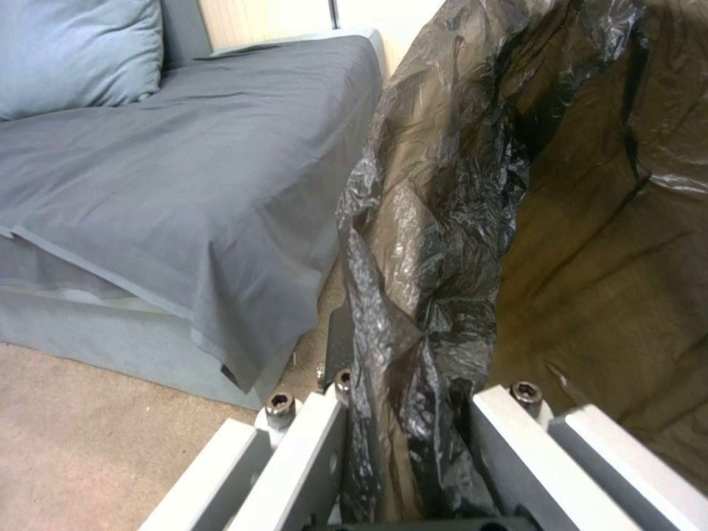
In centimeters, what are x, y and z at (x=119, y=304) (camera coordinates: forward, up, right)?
(53.1, -3.7, -34.5)

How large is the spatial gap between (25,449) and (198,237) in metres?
0.474

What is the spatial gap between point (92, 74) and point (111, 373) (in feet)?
1.888

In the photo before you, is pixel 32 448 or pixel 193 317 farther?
pixel 32 448

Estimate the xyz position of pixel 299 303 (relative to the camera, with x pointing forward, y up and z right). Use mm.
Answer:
(510, -34, -74)

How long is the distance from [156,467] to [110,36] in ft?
2.635

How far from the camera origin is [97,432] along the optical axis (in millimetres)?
623

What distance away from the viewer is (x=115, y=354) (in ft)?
2.135

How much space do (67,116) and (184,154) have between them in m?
0.533

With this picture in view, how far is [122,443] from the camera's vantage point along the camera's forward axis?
0.604m

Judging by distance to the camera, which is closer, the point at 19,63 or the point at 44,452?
the point at 44,452

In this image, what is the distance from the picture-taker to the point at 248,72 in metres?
0.850

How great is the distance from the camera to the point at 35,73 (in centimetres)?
91.2

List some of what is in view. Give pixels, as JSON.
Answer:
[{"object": "crinkled black bag", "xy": [443, 222]}]

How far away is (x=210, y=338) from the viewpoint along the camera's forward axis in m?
0.423

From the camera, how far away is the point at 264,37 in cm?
107.5

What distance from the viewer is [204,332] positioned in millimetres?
422

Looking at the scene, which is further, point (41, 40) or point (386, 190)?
point (41, 40)
